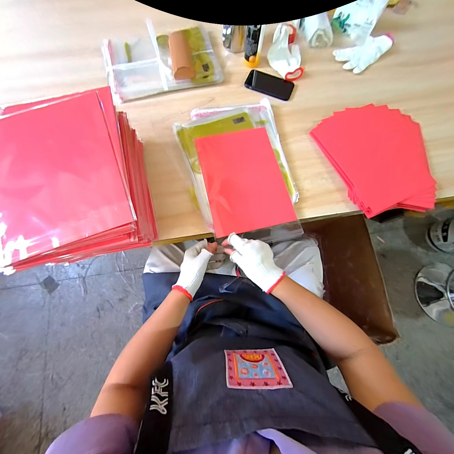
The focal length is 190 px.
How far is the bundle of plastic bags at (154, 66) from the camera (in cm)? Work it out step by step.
Edge pixels: (105, 67), (212, 46)
True size ≈ 34.6 cm
Size in the image = √((212 − 105)² + (67 − 46)²) = 109 px
Distance = focal length × true size / size in the image = 190 × 34.6 / 109 = 60.3 cm
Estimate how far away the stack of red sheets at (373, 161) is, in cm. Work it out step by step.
Edge pixels: (346, 108), (375, 216)
True size ≈ 31.9 cm
Size in the image = √((375 − 346)² + (216 − 108)²) = 112 px
Distance = focal length × true size / size in the image = 190 × 31.9 / 112 = 54.1 cm
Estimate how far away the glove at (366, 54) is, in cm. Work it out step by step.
Edge pixels: (335, 60), (392, 38)
True size ≈ 20.5 cm
Size in the image = √((392 − 335)² + (60 − 38)²) = 61 px
Distance = focal length × true size / size in the image = 190 × 20.5 / 61 = 63.9 cm
